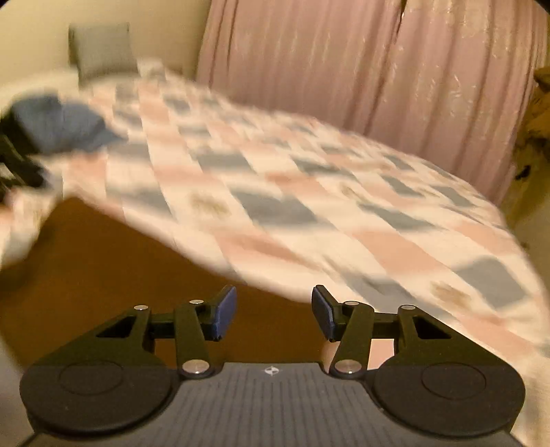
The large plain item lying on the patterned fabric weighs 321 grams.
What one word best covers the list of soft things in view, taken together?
Bedding

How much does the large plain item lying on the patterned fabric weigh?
It weighs 321 grams.

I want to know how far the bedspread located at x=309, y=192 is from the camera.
54.4 cm, roughly.

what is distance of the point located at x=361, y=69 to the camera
Looks like 142.2 cm.

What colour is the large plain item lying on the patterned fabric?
Dark brown

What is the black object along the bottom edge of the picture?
A gripper

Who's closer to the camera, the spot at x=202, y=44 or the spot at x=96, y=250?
Should be the spot at x=96, y=250.

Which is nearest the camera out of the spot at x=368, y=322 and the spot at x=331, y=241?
That's the spot at x=368, y=322.

